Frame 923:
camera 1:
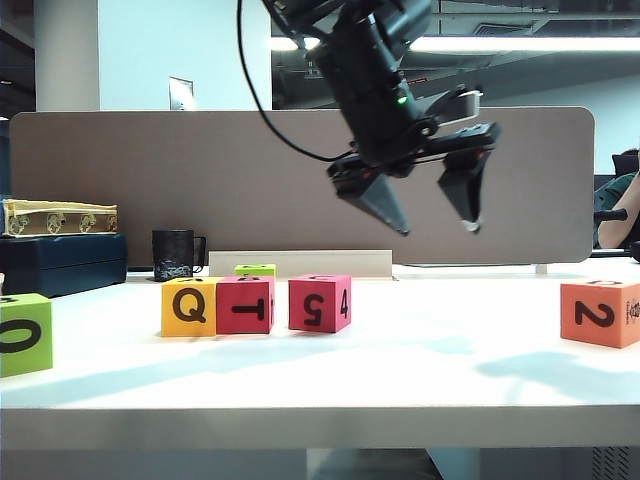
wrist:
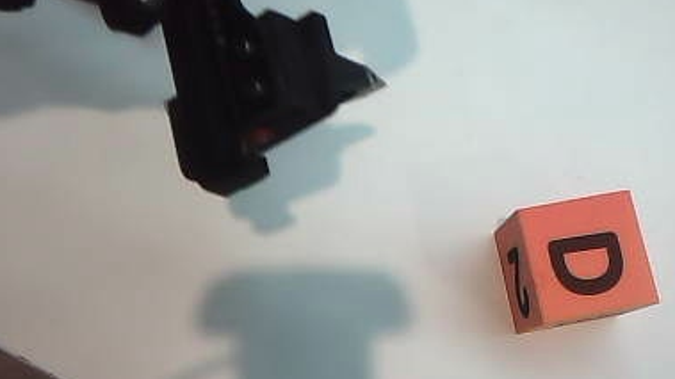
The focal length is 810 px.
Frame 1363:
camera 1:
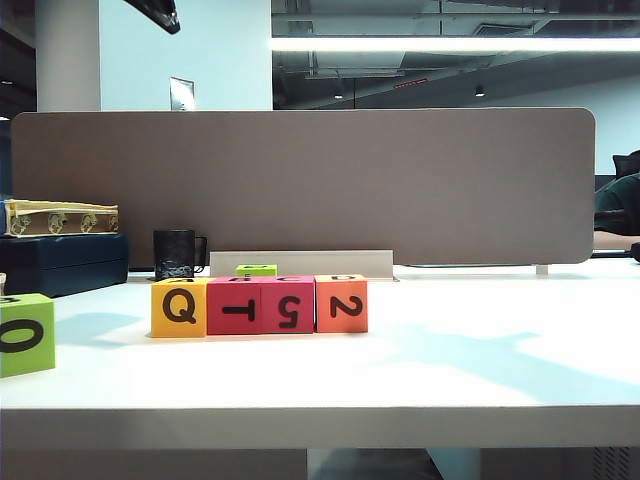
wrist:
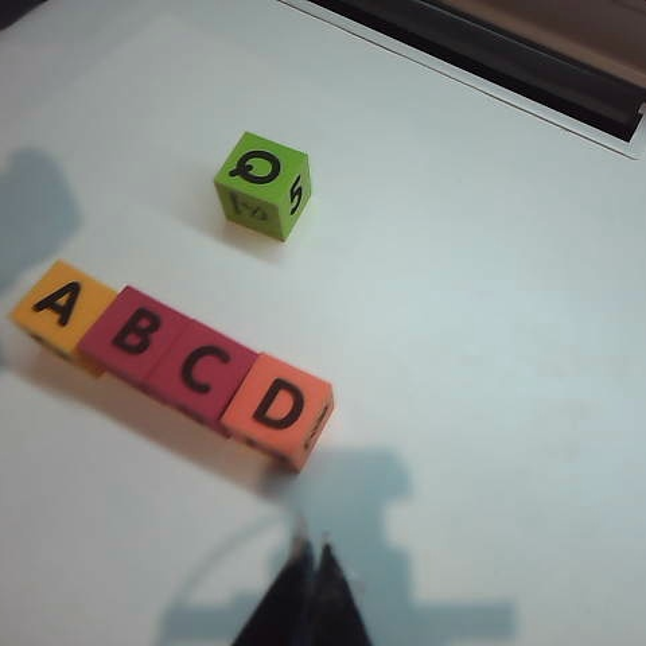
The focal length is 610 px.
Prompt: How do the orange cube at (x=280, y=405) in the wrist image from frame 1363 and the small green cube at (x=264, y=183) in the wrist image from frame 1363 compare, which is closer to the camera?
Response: The orange cube

